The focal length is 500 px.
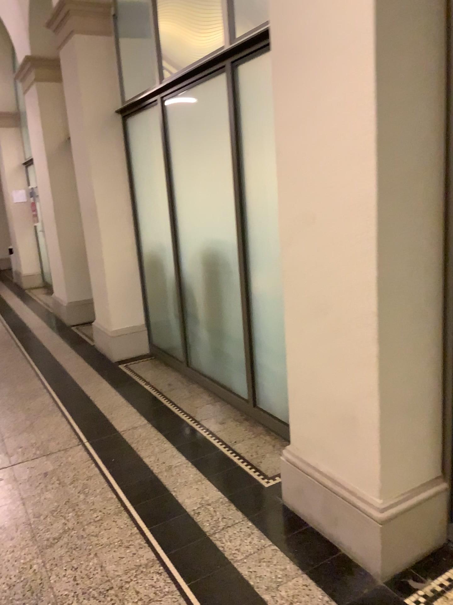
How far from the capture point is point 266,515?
2.27m

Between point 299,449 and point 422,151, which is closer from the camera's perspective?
point 422,151

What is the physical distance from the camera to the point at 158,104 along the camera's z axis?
3.71 meters

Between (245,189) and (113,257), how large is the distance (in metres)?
2.02

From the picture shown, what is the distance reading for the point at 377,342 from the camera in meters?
1.73

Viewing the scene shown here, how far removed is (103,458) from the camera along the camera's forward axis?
2879mm

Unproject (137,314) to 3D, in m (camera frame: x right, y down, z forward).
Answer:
(-0.84, 0.17, 4.73)

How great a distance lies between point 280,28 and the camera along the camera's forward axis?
189 cm

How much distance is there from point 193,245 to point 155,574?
7.18 ft

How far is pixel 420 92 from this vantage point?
5.51 ft

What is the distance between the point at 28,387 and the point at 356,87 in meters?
3.50

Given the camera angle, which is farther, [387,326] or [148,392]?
[148,392]

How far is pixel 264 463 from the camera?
271 cm

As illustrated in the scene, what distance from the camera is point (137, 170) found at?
14.5 ft

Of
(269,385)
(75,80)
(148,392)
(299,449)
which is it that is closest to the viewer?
(299,449)

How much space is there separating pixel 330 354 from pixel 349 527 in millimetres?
678

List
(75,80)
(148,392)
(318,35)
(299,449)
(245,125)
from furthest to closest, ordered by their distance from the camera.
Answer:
(75,80), (148,392), (245,125), (299,449), (318,35)

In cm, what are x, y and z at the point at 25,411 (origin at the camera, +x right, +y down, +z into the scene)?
(-144, 83, 363)

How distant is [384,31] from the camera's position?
1.57m

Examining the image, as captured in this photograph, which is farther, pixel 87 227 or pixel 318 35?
pixel 87 227

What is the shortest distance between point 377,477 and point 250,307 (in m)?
1.42

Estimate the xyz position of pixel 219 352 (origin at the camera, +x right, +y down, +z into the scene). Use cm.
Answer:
(-4, 39, 351)

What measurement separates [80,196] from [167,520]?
301 cm
